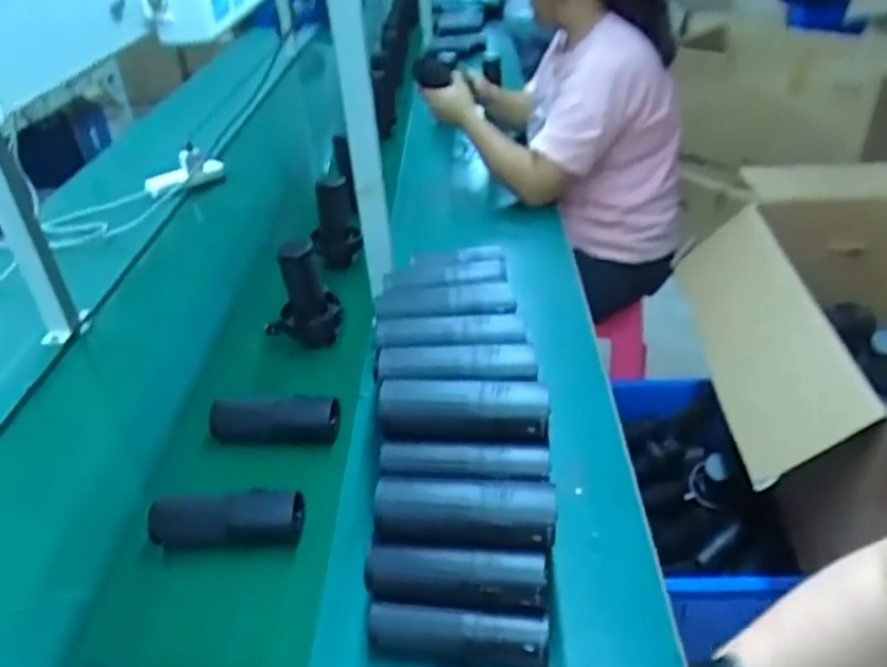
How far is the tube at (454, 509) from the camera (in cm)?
64.7
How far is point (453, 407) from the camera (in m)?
0.674
